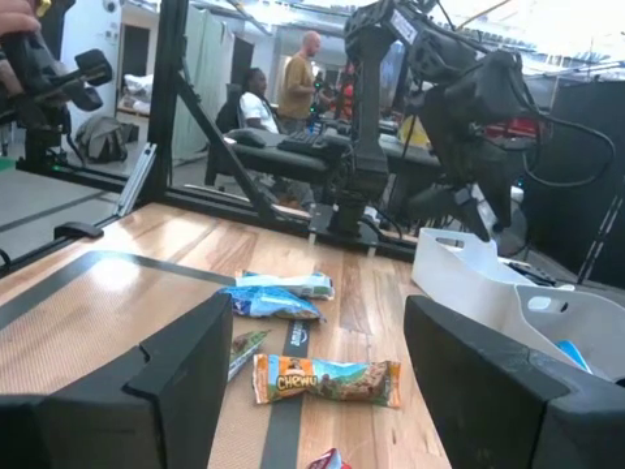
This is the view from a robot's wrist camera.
distance from camera to the surface at (552, 99):
4.12 m.
depth reading for the surface at (382, 296):
0.60 m.
Distance (the surface at (552, 99), the surface at (556, 227)):
1.21 m.
distance from camera to the surface at (426, 34):
0.55 m.
